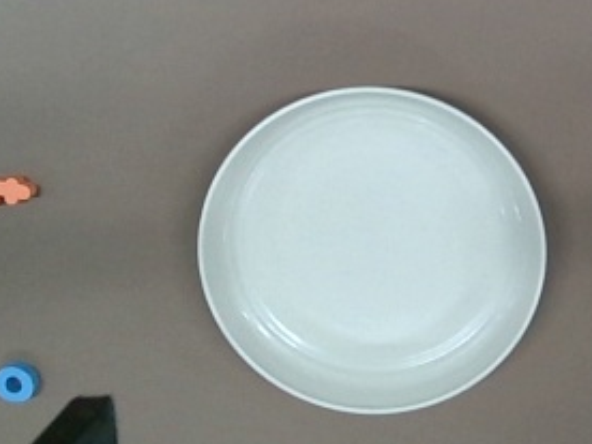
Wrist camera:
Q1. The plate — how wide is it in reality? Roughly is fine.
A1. Approx. 0.20 meters

